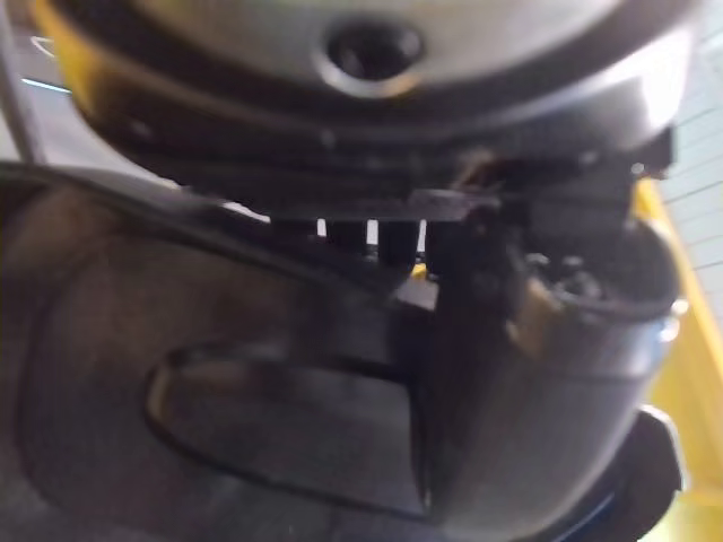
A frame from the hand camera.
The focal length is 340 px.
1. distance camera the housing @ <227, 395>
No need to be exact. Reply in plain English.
In this image, the depth of the housing @ <227, 395> is roughly 9cm.
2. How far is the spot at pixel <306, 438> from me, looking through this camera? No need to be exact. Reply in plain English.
From where the picture was taken, the spot at pixel <306, 438> is about 10cm away.
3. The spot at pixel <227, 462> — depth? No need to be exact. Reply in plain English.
The range from the camera to the spot at pixel <227, 462> is 10cm.
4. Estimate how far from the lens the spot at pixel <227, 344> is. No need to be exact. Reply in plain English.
The distance between the lens and the spot at pixel <227, 344> is 9cm.
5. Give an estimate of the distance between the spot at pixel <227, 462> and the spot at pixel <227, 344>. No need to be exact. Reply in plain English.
Between the spot at pixel <227, 462> and the spot at pixel <227, 344>, the distance is 4cm.
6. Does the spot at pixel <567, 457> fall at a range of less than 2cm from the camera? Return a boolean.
false
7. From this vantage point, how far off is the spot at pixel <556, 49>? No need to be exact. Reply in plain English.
From the viewpoint of this photo, the spot at pixel <556, 49> is 4cm away.
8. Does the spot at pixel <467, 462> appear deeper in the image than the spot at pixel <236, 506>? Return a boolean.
false
